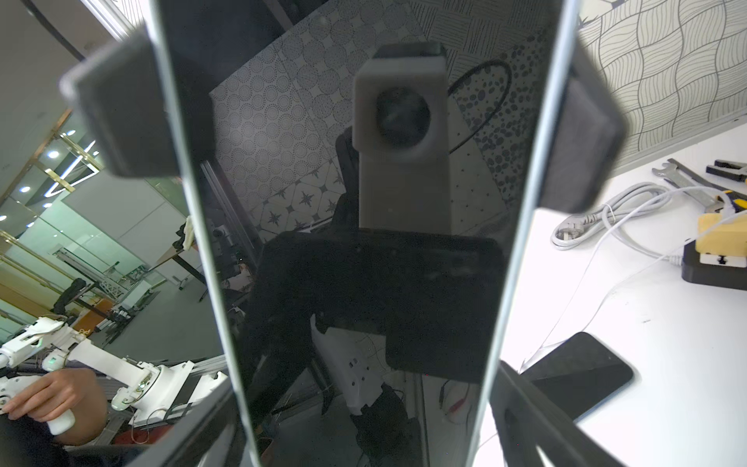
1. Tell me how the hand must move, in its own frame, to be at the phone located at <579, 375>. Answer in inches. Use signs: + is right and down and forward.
(10.6, 8.7, 6.4)
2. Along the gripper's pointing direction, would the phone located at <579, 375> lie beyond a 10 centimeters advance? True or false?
true
